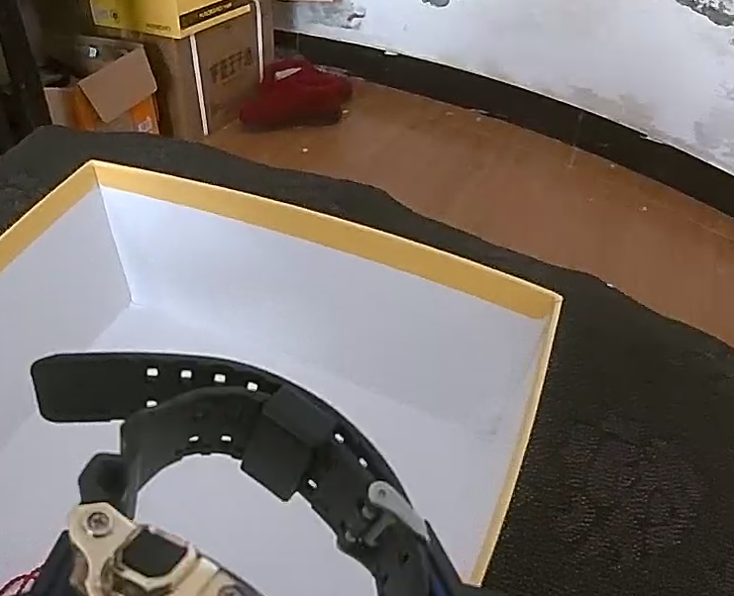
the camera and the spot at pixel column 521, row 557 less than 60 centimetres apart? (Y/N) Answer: Y
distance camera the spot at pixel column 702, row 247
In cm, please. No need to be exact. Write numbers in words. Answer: one hundred twenty-six centimetres
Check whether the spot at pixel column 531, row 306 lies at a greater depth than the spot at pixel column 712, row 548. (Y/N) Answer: N
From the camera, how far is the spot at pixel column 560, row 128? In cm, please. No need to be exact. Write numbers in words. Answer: one hundred forty-seven centimetres
